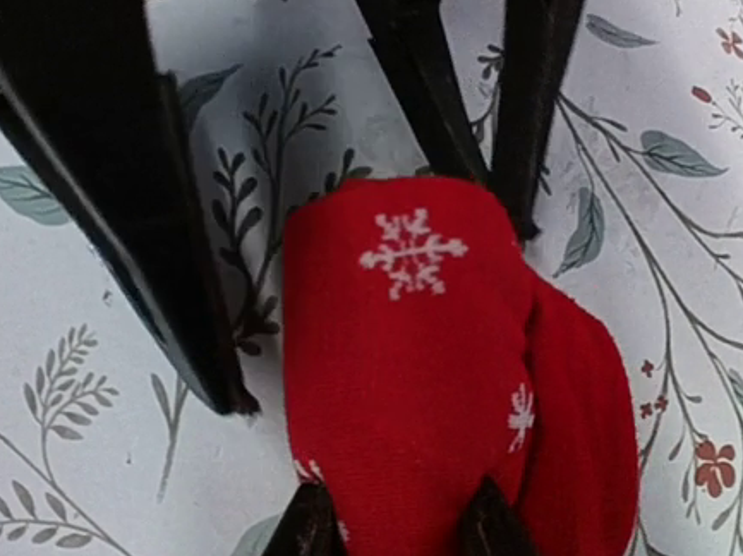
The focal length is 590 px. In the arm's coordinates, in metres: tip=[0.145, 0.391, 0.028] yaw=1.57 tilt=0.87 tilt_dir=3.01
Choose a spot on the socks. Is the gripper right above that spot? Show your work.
Socks: pixel (422, 344)
Where the gripper would land: (383, 493)
Error right in the picture ≈ 0.001 m
Error up in the picture ≈ 0.025 m
Picture right, in the arm's axes = (cos(yaw), sin(yaw)) = (cos(1.57), sin(1.57)) = (0.001, 1.000)
Picture up, in the arm's axes = (-sin(yaw), cos(yaw)) = (-1.000, 0.001)
Move = error right × picture right + error up × picture up = 0.001 × (0.001, 1.000) + 0.025 × (-1.000, 0.001) = (-0.025, 0.001) m
New position = tip + move = (0.145, 0.391) + (-0.025, 0.001) = (0.120, 0.392) m
Length of the move = √((-0.025)² + 0.001²) = 0.025 m
Lined up (within 0.02 m)? 0.025 ≥ 0.02, so no
